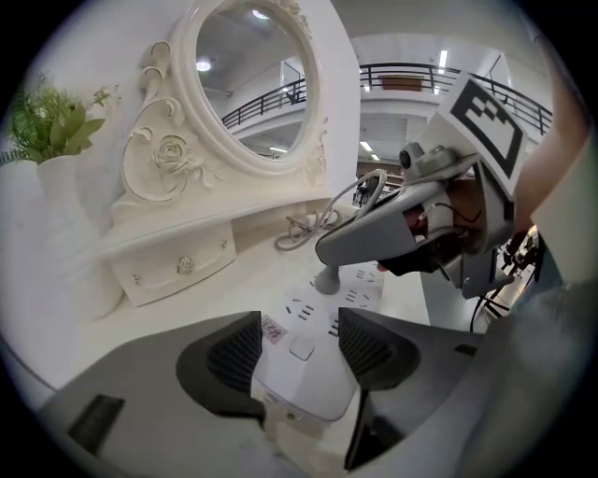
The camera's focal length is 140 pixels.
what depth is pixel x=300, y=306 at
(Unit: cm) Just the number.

13

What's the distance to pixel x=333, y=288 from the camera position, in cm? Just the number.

15

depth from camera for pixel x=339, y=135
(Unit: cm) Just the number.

66

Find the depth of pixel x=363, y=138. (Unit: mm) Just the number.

3726

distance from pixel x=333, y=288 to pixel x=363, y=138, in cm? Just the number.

527

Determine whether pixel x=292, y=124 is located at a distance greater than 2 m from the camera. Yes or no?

Yes.

